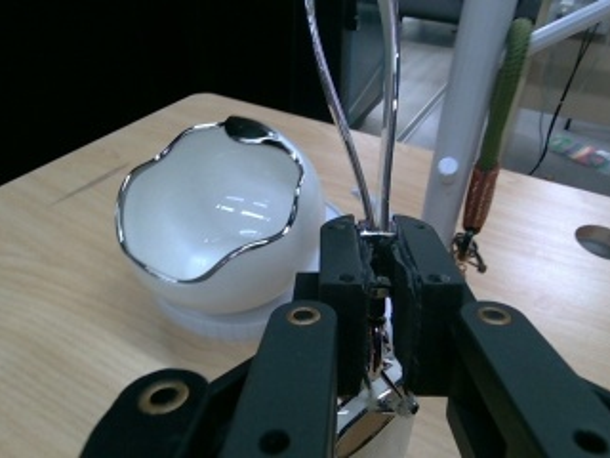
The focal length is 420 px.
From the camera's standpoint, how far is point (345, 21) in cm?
137.2

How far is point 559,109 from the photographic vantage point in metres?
1.251

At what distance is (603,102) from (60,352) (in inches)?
58.43

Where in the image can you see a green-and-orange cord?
[498,105]

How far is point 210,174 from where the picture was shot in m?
0.317

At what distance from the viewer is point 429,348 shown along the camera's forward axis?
3.11 inches

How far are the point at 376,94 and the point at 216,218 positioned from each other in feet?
6.324

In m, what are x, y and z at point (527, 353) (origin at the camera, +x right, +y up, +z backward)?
(0.034, -0.019, -0.060)

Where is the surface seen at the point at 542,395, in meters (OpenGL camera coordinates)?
(0.031, -0.022, -0.052)

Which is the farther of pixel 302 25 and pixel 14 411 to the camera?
pixel 302 25

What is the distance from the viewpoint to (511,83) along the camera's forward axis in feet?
0.539

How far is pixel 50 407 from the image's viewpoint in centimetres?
25.6

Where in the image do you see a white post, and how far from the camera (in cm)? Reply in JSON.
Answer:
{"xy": [466, 105], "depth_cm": 17.3}

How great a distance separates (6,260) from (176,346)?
178 millimetres

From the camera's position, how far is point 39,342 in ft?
0.958

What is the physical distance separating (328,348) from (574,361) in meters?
0.276

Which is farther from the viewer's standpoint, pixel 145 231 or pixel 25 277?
pixel 25 277

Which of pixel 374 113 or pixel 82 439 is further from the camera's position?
pixel 374 113

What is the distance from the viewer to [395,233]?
10.8 centimetres
